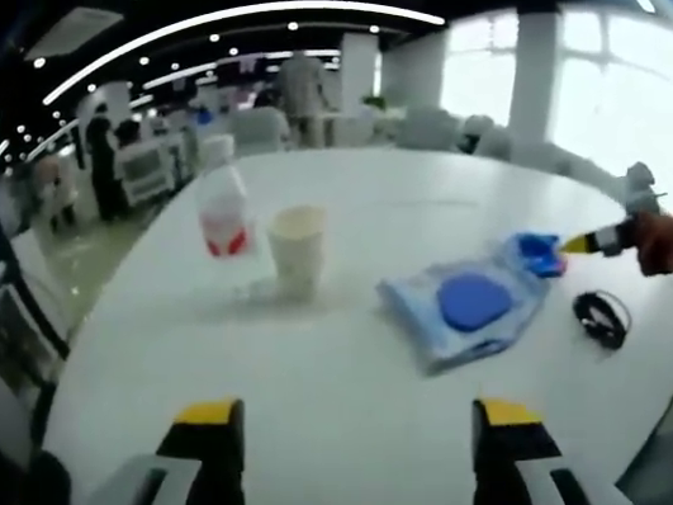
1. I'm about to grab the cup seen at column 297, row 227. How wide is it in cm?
5.1 centimeters
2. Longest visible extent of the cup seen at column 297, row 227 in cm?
9.9 centimeters
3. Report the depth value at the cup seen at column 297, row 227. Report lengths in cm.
26.6 centimeters
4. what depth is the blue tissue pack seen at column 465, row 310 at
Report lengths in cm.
27.2 centimeters
